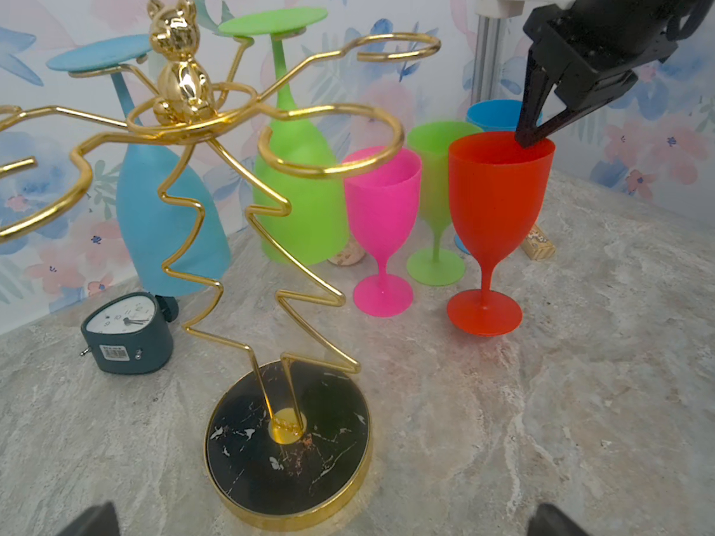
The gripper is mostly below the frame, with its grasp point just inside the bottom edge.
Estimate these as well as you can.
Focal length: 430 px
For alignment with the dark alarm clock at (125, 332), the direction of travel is left.
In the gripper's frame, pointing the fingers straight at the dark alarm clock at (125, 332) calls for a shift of 0.203 metres left and 0.158 metres down.
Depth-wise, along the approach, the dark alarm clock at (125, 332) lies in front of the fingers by 0.324 metres.
